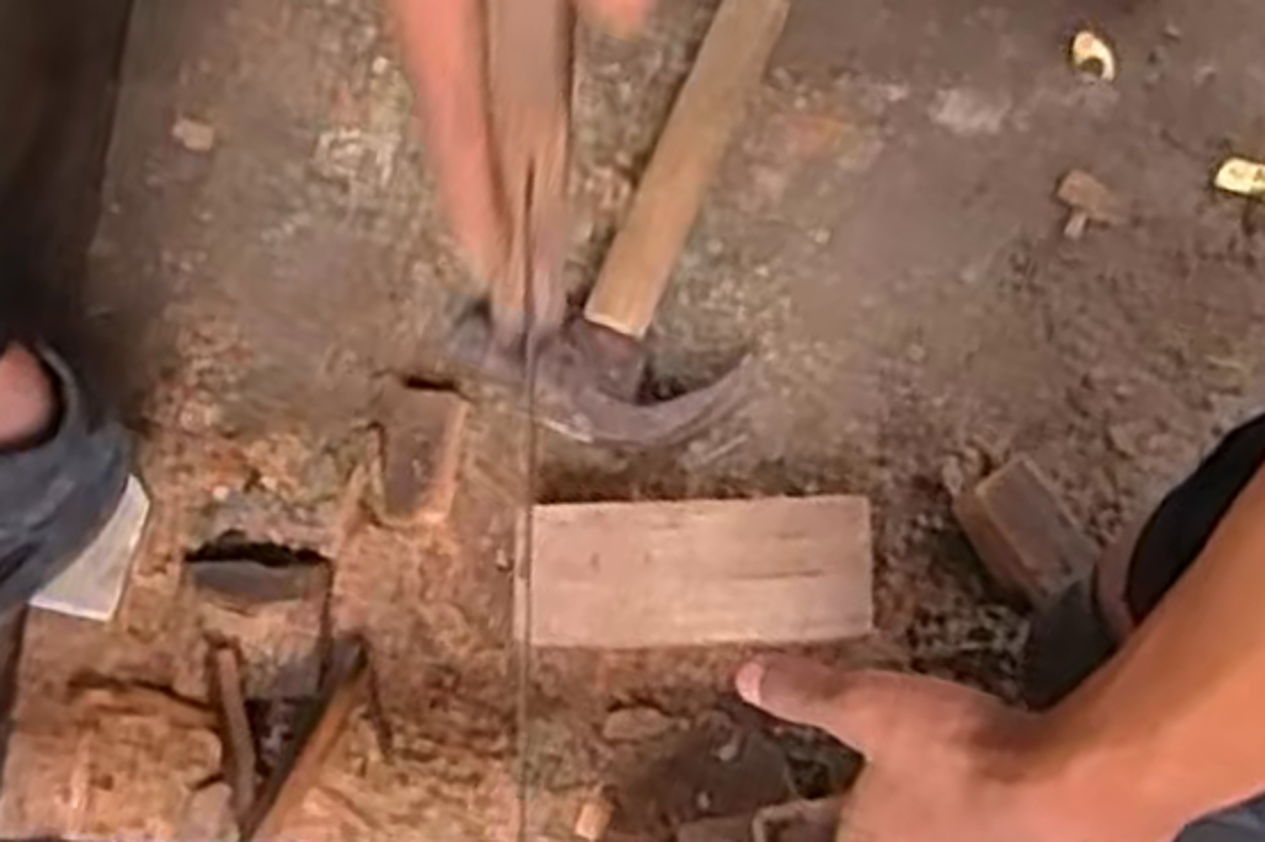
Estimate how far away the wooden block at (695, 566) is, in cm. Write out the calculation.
Edges: (524, 575), (874, 575)
Physical span ≈ 14.8 cm
Span in the image = 874 - 524 = 350 px
Focal length ≈ 1630 px
Distance from the camera = focal length × physical span / span in the image = 1630 × 14.8 / 350 = 68.9 cm
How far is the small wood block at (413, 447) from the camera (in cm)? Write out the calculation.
Edges: (424, 383), (411, 529)
Physical span ≈ 6.4 cm
Span in the image = √((424 - 411)² + (529 - 383)²) = 147 px
Distance from the camera = focal length × physical span / span in the image = 1630 × 6.4 / 147 = 71.0 cm
